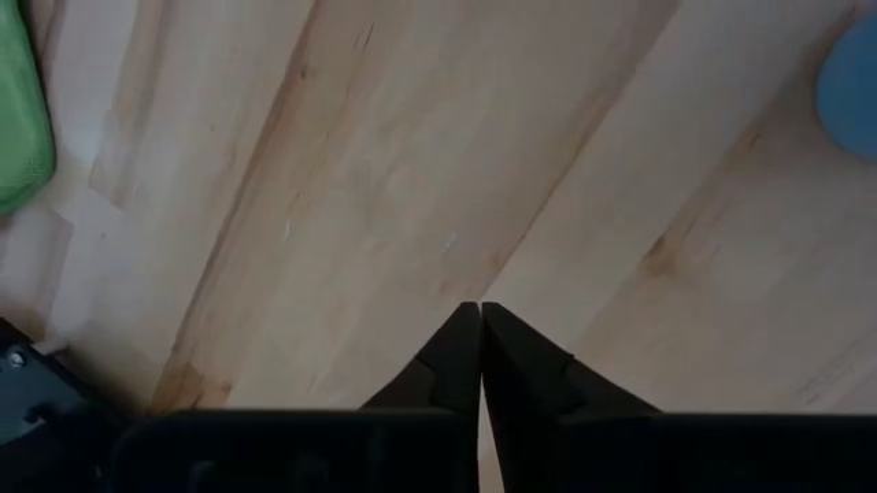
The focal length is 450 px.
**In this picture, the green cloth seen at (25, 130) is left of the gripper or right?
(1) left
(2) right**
1

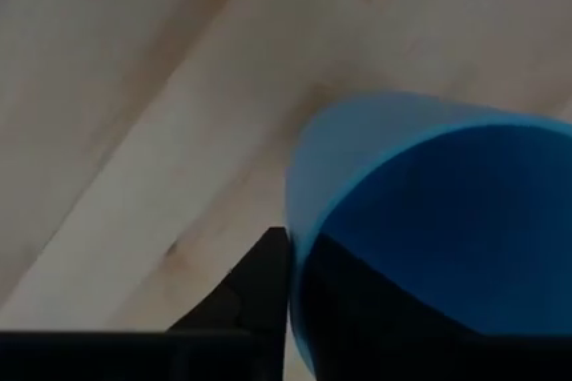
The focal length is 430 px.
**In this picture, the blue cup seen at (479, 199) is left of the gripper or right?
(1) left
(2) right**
2

